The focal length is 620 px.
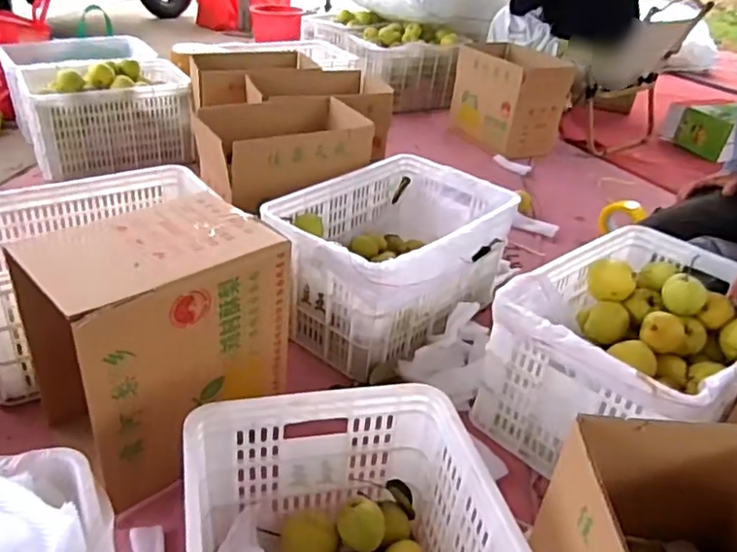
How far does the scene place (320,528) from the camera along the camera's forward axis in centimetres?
87.8

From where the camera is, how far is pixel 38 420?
1105mm

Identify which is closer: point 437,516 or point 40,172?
point 437,516

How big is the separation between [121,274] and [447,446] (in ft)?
1.638

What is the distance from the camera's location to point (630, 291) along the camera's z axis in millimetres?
1231

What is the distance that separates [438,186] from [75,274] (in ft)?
3.212

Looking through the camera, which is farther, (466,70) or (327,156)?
(466,70)

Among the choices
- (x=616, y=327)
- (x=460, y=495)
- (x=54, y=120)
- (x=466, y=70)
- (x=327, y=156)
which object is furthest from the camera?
(x=466, y=70)

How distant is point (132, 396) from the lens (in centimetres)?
85.3

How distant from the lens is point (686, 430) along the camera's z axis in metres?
0.755

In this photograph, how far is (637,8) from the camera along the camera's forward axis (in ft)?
8.459

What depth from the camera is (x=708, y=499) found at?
0.814 metres

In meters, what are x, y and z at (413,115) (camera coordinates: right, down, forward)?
(0.191, -0.713, 2.808)

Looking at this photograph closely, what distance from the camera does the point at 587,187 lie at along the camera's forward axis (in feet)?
7.496

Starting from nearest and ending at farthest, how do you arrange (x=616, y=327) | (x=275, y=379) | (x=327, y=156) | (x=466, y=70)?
(x=275, y=379) → (x=616, y=327) → (x=327, y=156) → (x=466, y=70)

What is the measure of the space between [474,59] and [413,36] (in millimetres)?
472

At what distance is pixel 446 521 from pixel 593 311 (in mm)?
602

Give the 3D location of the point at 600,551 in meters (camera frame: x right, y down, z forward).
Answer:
(0.232, 0.278, 0.633)

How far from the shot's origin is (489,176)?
2.305 metres

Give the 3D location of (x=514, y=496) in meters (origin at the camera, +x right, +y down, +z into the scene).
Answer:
(0.255, 0.391, 1.105)

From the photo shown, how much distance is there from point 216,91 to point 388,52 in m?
0.996

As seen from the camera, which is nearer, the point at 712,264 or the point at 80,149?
the point at 712,264

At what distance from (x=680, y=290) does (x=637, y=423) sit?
0.572 m
